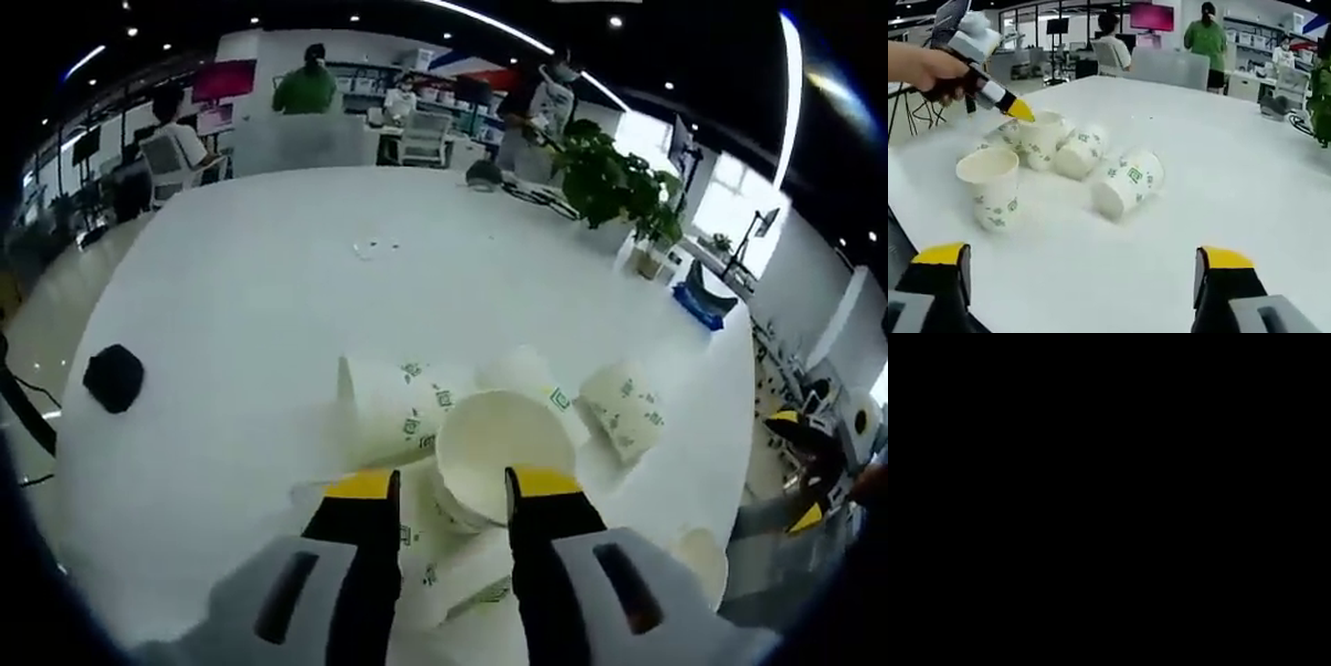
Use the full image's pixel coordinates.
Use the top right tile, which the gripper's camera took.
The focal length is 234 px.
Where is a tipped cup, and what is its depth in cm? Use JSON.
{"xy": [1127, 181], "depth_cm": 26.3}
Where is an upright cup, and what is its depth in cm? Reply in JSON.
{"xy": [989, 184], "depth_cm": 20.9}
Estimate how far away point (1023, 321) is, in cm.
15.0
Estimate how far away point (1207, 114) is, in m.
0.686
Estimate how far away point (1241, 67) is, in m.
3.803
